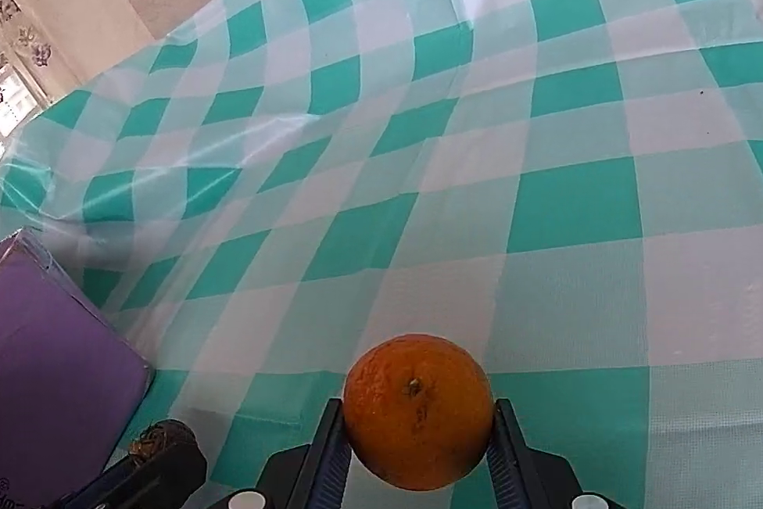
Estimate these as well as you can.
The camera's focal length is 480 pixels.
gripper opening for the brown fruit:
0.03 m
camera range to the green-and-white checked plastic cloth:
0.21 m
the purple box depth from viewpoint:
0.19 m
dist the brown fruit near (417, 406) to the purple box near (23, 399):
0.23 m
